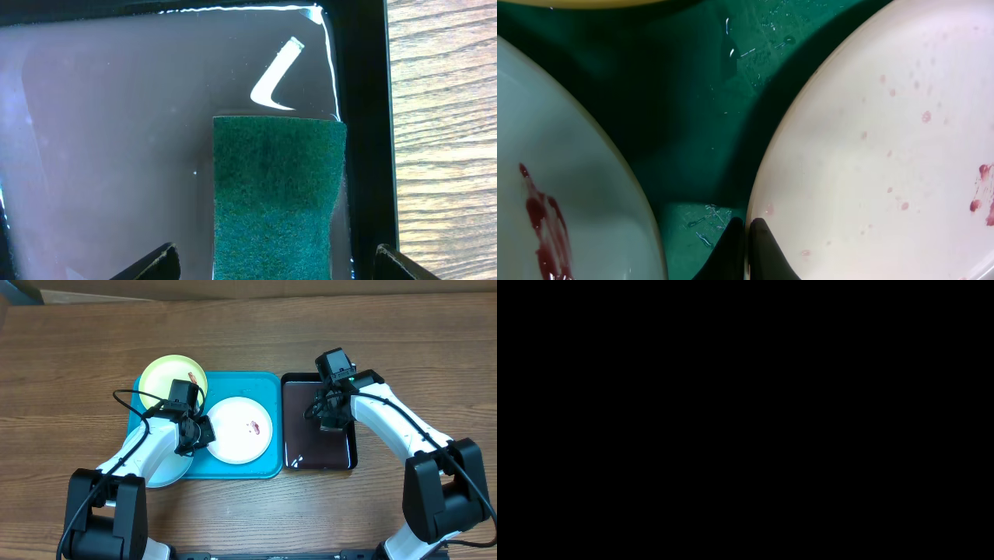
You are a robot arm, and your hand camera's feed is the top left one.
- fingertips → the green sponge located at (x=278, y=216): 0.027 meters
